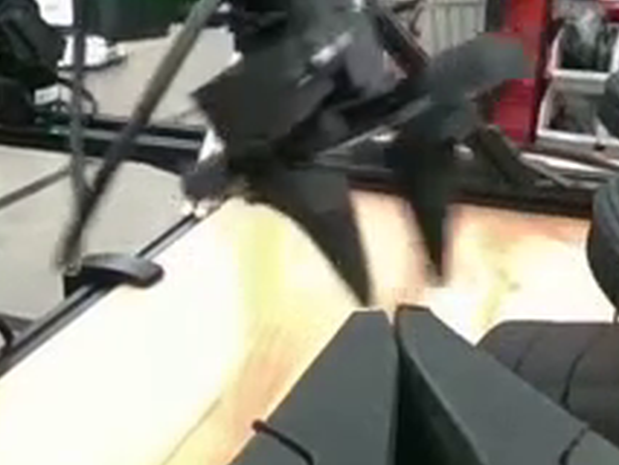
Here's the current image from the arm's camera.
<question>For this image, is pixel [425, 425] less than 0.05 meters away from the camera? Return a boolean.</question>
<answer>False</answer>
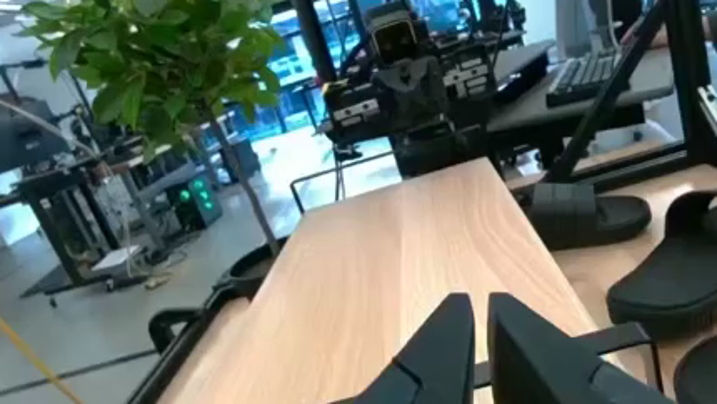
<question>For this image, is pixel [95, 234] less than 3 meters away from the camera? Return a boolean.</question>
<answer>False</answer>
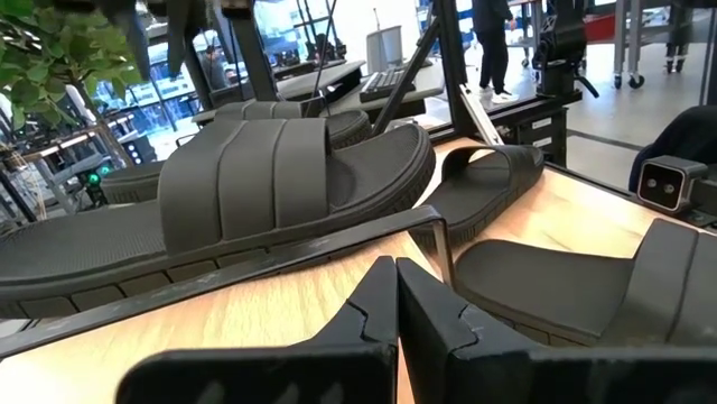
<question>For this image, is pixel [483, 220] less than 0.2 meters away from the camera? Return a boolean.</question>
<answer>False</answer>
